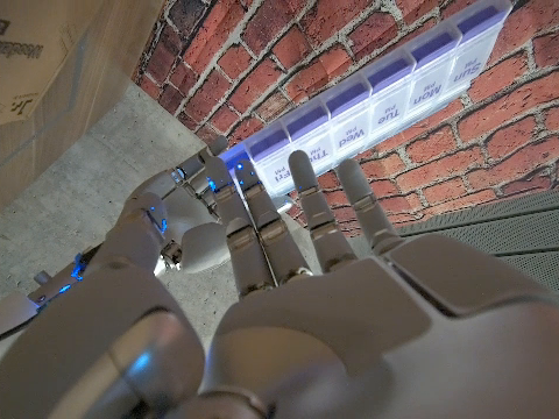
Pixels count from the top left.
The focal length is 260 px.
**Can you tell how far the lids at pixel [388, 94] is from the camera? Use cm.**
Roughly 20.1 cm

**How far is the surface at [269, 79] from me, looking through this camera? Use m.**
Roughly 0.649 m

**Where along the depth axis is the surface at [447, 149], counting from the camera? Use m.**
Roughly 0.612 m

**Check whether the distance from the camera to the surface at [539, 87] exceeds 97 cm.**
No

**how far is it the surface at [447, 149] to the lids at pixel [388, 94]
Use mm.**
Roughly 510 mm

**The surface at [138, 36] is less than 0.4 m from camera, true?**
No

